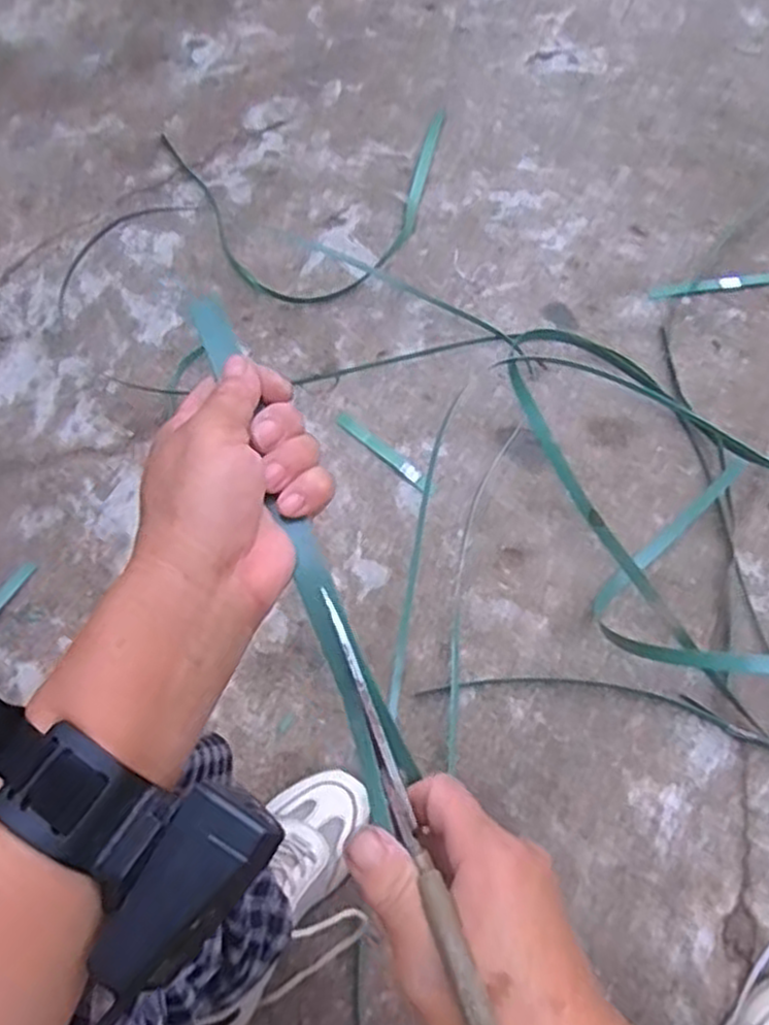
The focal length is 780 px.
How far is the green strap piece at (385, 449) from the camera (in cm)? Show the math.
Edges: (338, 414), (424, 485)
Actual size ≈ 13.1 cm
Size in the image = √((424 - 338)² + (485 - 414)²) = 112 px
Depth = focal length × actual size / size in the image = 780 × 13.1 / 112 = 91.2 cm
